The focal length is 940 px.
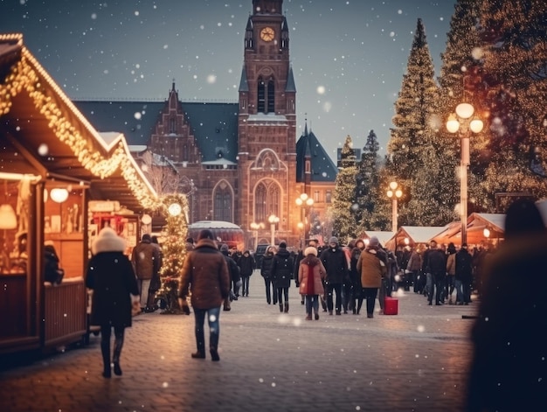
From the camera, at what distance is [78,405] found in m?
8.68

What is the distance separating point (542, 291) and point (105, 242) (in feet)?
20.8

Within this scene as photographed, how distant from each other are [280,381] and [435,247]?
1803 centimetres

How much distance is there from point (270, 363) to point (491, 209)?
3159 cm

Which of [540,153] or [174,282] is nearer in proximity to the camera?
[174,282]

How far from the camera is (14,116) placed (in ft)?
40.6

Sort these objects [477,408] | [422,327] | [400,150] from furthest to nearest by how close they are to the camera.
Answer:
[400,150] → [422,327] → [477,408]

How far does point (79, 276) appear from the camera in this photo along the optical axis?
14688mm

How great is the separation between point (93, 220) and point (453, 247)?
11.1 meters

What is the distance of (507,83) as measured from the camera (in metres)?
33.9

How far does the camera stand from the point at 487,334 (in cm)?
581

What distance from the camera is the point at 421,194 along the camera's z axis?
52.8m

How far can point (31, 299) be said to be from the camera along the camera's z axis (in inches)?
488

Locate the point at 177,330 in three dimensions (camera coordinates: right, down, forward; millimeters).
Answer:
(-1748, 2266, 17125)

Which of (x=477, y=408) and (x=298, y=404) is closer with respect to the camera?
(x=477, y=408)

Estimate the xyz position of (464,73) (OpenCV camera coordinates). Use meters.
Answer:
(9.46, -6.54, 46.47)

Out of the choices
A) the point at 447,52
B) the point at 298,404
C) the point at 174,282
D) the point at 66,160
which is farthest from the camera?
the point at 447,52

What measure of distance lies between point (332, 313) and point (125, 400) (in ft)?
44.9

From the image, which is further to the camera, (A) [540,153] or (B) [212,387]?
(A) [540,153]

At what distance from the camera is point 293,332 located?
16.7 m

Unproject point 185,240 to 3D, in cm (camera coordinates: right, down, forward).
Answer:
(-223, 87, 2383)

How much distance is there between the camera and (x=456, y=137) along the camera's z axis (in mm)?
46062

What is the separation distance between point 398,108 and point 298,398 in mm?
58229
